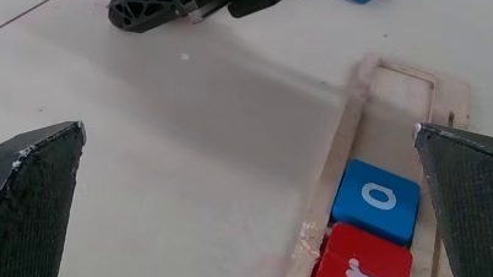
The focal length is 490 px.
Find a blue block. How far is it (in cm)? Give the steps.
Position in the image: (375, 200)
Edges: (340, 187), (416, 216)
Span in the image = sqrt((416 - 340)**2 + (216 - 187)**2) = 81 px
Physical span ~ 3.1 cm
Depth = focal length * physical span / span in the image = 490 * 3.1 / 81 = 18.8 cm
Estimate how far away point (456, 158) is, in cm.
8.6
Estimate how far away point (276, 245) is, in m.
0.182
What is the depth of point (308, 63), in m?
0.266
